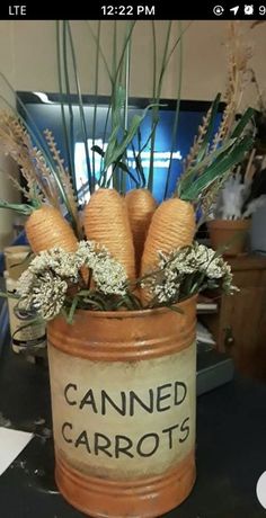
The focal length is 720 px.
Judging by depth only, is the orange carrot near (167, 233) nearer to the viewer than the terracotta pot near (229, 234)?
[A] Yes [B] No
A
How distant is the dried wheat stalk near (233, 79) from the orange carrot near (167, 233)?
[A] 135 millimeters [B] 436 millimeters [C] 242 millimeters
A
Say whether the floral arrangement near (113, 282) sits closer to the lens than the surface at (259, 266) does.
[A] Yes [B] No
A
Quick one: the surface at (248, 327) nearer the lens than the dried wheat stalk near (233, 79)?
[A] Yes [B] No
B
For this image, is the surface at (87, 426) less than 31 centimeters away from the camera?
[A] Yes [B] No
B
